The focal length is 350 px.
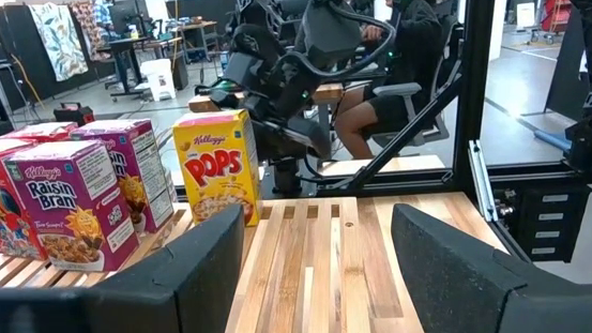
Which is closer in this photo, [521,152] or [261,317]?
[261,317]

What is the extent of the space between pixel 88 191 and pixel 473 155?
0.649m

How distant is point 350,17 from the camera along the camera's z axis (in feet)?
1.250

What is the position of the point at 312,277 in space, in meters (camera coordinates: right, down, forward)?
(0.014, 0.098, 0.307)

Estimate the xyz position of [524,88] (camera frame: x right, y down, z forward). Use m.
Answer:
(2.681, -0.920, 4.060)

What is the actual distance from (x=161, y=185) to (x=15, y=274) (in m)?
0.164

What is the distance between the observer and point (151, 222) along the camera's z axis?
38.4cm

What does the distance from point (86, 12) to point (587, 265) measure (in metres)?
5.584

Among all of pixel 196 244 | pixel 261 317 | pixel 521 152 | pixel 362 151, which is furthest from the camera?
pixel 521 152

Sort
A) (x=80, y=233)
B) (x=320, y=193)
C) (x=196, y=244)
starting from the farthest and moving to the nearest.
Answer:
(x=320, y=193) → (x=80, y=233) → (x=196, y=244)

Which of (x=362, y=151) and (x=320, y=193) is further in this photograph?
(x=362, y=151)

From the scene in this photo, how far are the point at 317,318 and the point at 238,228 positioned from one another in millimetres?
202

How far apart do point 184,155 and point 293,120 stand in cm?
12.2

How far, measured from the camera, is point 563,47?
10.504 feet

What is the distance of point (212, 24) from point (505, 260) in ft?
17.876

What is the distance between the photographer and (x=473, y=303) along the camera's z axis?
0.068m

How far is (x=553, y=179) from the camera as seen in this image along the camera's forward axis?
2.315 feet

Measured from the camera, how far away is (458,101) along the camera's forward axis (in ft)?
2.165

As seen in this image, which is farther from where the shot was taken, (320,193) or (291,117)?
(320,193)

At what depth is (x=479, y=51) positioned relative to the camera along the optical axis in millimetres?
605

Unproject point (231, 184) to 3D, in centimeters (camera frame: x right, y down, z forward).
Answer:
(-6.7, 1.9, 35.9)

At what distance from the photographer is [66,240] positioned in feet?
1.062

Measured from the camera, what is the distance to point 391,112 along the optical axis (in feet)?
6.451
